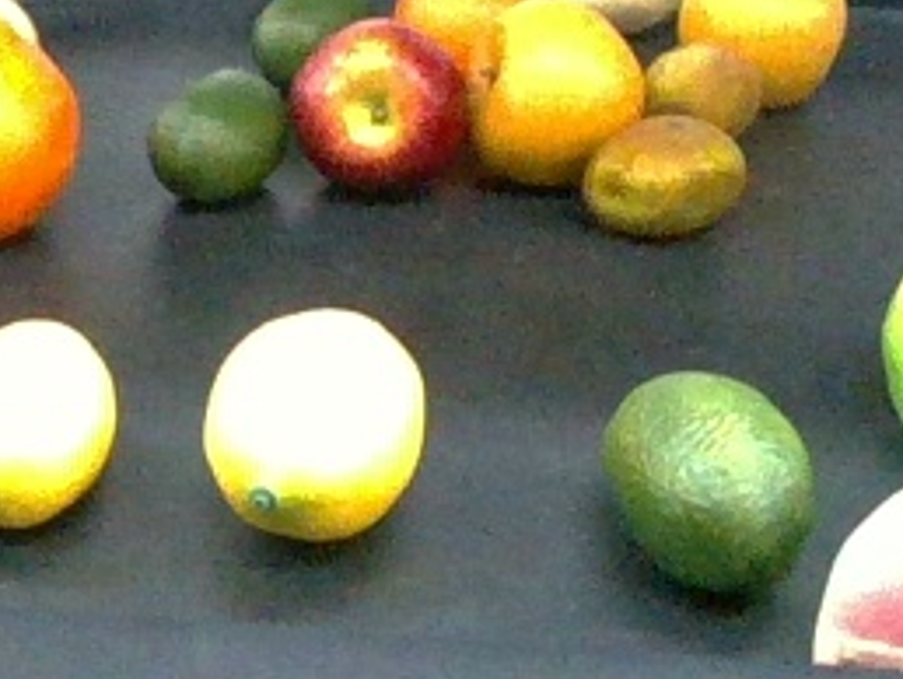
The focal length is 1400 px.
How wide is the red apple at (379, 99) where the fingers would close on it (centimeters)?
8.5 centimeters
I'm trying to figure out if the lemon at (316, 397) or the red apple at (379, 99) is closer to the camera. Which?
the lemon
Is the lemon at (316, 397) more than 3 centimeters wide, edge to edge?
yes
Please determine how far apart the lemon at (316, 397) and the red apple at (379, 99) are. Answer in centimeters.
27.6 centimeters
